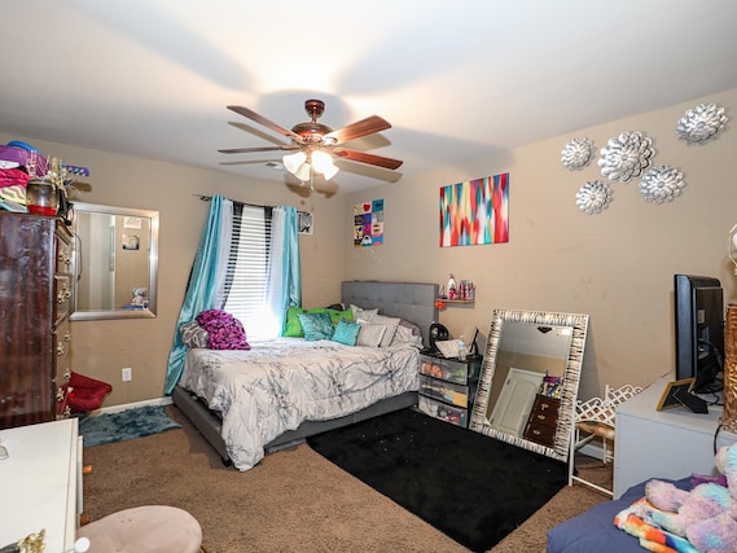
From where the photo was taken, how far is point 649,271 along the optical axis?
8.92ft

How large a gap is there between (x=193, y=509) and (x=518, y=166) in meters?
3.53

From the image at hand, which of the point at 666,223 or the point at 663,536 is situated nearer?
the point at 663,536

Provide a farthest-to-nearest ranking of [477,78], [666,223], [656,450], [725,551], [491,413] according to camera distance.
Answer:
[491,413] > [666,223] > [477,78] > [656,450] > [725,551]

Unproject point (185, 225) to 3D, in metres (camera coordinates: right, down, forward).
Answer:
(-1.97, -0.54, 4.04)

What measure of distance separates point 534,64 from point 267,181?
3283 millimetres

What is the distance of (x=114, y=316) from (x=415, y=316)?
3027mm

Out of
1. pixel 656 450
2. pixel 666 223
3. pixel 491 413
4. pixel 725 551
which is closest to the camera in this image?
pixel 725 551

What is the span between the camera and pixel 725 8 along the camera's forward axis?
165 centimetres

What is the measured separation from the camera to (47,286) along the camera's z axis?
4.93 feet

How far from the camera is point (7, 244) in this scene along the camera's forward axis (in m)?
1.44

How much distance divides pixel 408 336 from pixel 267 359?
4.90 feet

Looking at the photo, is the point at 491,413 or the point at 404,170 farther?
the point at 404,170

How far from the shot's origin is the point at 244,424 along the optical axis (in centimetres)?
259

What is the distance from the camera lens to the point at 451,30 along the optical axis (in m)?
1.80

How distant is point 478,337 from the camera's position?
3684 millimetres

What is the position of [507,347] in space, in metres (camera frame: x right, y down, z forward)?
(1.20, 0.62, 3.31)

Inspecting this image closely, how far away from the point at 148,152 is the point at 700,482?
4352mm

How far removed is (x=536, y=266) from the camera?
3315mm

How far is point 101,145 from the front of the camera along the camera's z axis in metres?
3.40

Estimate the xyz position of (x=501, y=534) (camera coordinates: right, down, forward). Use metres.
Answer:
(0.69, 1.34, 1.98)

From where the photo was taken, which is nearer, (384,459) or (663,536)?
(663,536)

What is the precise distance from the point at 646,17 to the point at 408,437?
301 cm
